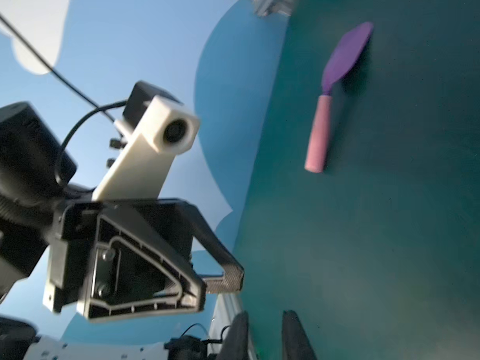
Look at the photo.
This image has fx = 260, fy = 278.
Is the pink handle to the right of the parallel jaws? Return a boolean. True
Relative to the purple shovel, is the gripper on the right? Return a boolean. False
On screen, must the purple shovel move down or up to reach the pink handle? down
